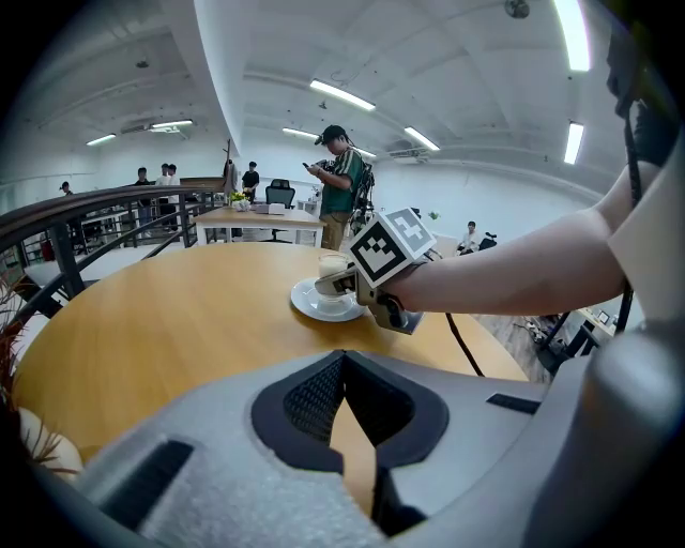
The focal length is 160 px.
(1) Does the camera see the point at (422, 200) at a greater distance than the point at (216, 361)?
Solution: Yes
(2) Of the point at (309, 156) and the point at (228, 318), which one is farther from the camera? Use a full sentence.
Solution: Depth comparison of the point at (228, 318) and the point at (309, 156): the farther is the point at (309, 156).
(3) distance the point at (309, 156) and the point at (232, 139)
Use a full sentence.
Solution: Measured in 3D, the distance from the point at (309, 156) to the point at (232, 139) is 323.2 cm.
